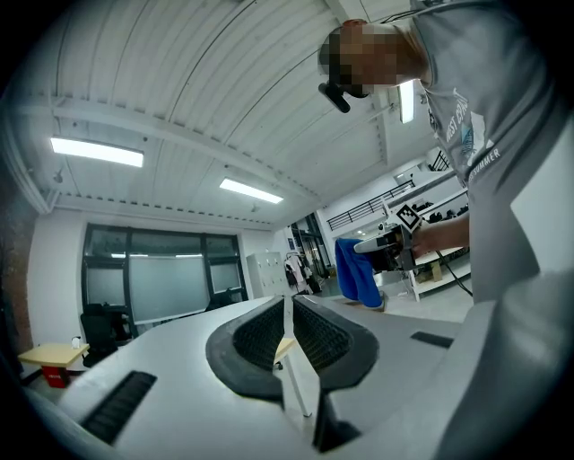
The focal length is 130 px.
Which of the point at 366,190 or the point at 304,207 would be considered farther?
the point at 366,190

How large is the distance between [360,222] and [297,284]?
5.502 m

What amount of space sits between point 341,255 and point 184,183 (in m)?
2.627

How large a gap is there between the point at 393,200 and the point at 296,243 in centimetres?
422.0

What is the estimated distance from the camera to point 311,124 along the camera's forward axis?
157.7cm

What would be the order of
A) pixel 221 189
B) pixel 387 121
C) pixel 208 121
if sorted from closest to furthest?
pixel 208 121 < pixel 387 121 < pixel 221 189

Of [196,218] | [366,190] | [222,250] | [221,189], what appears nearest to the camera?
[221,189]

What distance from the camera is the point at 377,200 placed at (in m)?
6.878

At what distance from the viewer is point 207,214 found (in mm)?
3007

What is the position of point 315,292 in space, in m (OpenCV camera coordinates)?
(0.902, 2.115, 4.356)

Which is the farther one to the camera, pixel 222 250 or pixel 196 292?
pixel 222 250

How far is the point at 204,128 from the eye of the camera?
1238mm

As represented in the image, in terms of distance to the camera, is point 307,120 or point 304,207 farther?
point 304,207

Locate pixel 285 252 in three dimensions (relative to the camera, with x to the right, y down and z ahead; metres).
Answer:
(-0.117, 0.779, 4.895)

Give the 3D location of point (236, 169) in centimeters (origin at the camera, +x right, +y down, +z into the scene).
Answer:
(-86.3, -100.9, 203.3)

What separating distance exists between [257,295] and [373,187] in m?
8.424

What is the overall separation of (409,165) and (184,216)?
11.558 metres

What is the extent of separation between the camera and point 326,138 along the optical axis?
73.40 inches

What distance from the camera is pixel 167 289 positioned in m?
2.112

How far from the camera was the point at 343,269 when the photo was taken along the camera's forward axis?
325 mm

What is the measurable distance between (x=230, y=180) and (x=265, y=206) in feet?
5.703

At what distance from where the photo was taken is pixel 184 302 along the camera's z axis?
89.77 inches

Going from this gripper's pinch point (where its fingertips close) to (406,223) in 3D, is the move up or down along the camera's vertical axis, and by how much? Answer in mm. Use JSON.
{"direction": "up", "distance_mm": 71}

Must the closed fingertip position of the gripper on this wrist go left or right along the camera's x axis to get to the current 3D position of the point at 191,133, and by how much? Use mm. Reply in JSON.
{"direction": "left", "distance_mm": 1132}

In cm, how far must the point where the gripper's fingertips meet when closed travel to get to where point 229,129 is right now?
195.8

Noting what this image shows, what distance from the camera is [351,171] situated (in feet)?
9.304

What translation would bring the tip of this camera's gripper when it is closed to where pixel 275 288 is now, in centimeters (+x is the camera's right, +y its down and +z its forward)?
(-34.5, 144.8, 321.5)
